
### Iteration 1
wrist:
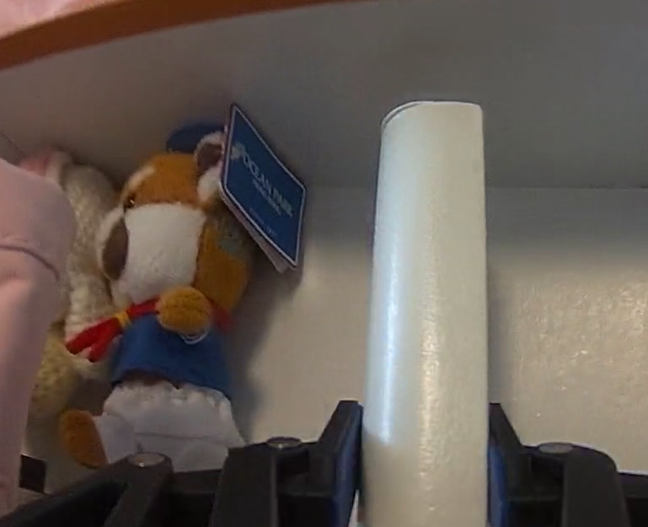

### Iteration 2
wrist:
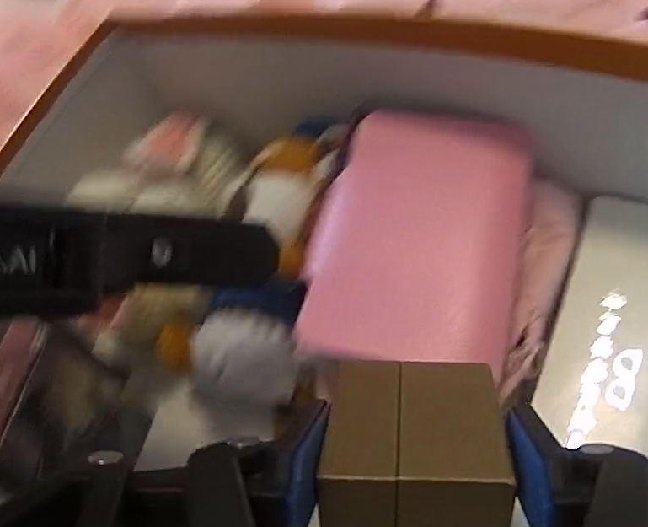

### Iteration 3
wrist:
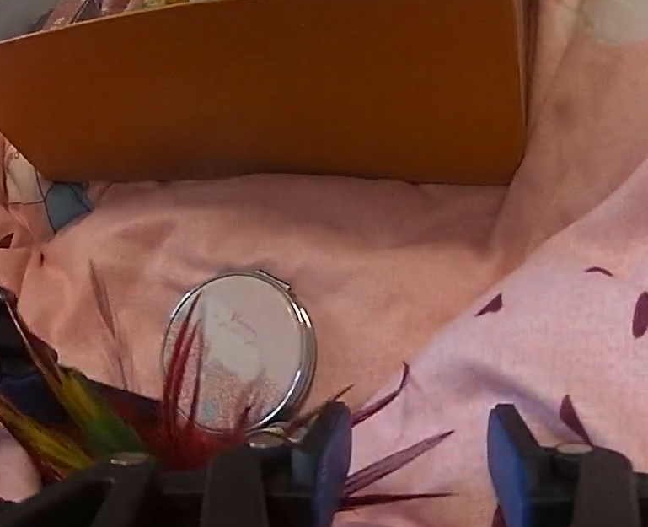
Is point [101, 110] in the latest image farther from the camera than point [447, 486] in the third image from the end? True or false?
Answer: True
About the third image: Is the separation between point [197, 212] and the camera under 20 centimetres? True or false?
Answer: False
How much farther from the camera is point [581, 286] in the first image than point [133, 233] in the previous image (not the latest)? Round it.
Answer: 8 centimetres
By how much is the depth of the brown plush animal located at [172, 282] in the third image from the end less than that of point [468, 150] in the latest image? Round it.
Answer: 7 centimetres
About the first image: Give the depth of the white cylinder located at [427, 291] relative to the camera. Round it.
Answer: Roughly 13 centimetres
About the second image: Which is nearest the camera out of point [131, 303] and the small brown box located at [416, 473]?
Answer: The small brown box located at [416, 473]
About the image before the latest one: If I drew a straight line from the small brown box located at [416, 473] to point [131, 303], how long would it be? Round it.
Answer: Roughly 19 centimetres
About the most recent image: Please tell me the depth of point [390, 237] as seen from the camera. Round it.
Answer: Roughly 29 centimetres
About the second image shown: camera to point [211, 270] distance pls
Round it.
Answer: Roughly 15 centimetres
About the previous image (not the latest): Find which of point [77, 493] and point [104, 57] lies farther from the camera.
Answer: Point [104, 57]
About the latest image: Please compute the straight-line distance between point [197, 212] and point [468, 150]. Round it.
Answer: Roughly 14 centimetres
